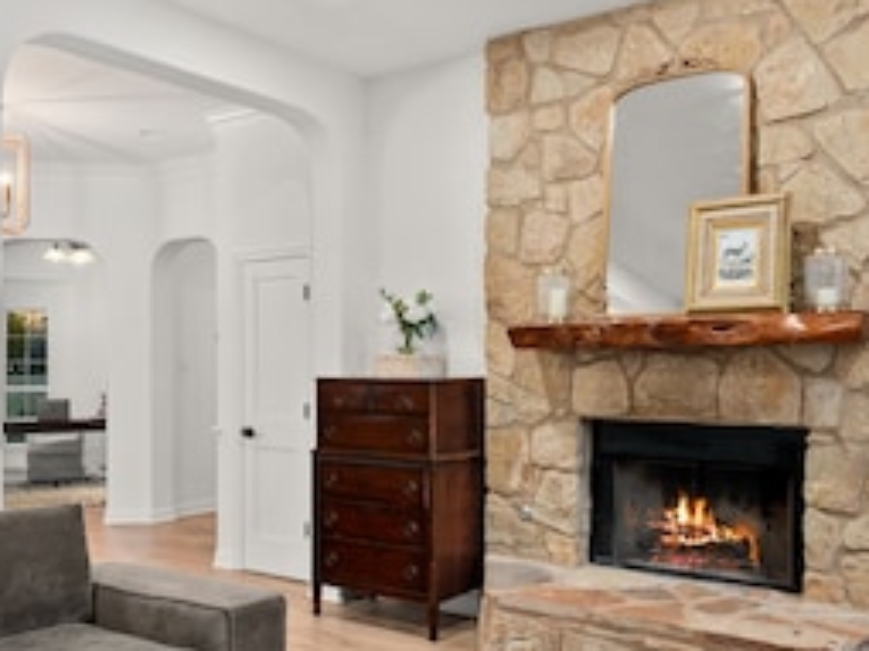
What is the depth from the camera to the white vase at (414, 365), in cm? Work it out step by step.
Edge pixels: (372, 364), (446, 366)
Real size across the line of sight ≈ 35.5 cm
Size in pixels = √((446 - 372)² + (366 - 364)²) = 74 px
Focal length ≈ 910 px
Depth = focal length · real size / size in pixels = 910 · 35.5 / 74 = 436.6 cm
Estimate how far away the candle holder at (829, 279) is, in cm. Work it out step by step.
Edge pixels: (826, 247), (826, 311)
Real size across the line of sight ≈ 23.6 cm
Size in pixels = 311 - 247 = 64 px
Depth = focal length · real size / size in pixels = 910 · 23.6 / 64 = 335.6 cm
